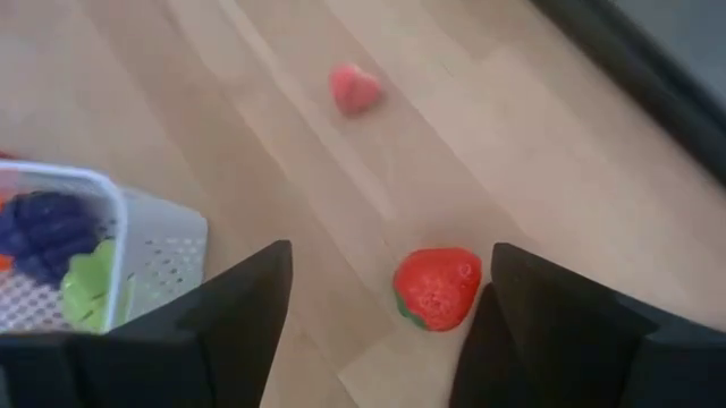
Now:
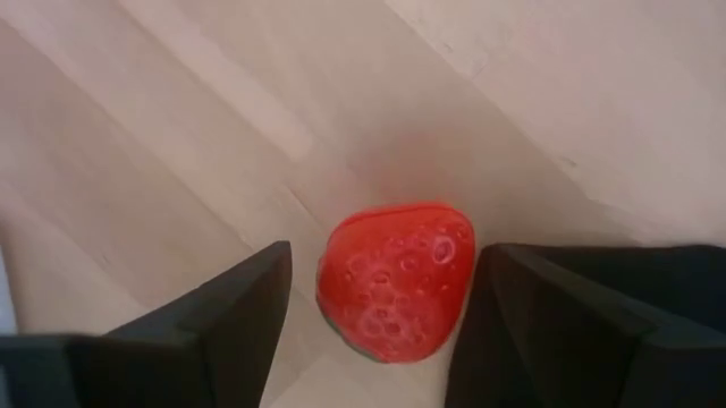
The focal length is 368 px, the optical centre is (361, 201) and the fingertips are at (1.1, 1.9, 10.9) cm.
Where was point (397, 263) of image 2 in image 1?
[441, 273]
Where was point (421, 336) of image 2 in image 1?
[450, 310]
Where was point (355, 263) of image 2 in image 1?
[421, 268]
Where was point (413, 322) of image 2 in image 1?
[446, 302]
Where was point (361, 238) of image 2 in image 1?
[423, 260]
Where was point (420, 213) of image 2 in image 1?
[453, 252]
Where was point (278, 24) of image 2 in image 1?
[392, 151]
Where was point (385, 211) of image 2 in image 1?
[435, 249]
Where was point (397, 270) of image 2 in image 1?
[440, 276]
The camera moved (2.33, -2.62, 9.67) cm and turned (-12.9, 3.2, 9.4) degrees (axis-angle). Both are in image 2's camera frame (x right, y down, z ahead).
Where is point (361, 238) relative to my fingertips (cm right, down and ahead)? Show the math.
In image 1: (423, 260)
Lens distortion: small
Without the rotation = (423, 260) rotated by (12.9, -3.2, -9.4) degrees = (404, 168)
Shift in y = 168 - 238 = -70 px
Pixels from centre = 168 - 201 = -33 px
Depth = (focal length * move down - pixels from centre * move ahead) / shift = (368 * (-2.62) - (-33) * 9.67) / (-70) = (-964.16 - (-319.11)) / (-70) = -645.05 / (-70) = 9.2 cm
Right of the camera = (x - centre x) * depth / focal length = (361 - 361) * 9.2 / 368 = 0.0 cm
Down from the camera = (y - centre y) * depth / focal length = (238 - 201) * 9.2 / 368 = 0.9 cm
Offset = (right, down, depth) - fingertips = (0.0, 0.9, 9.2) - (1.1, 1.9, 10.9) = (-1.1, -1.0, -1.7) cm
Between the fingers? maybe
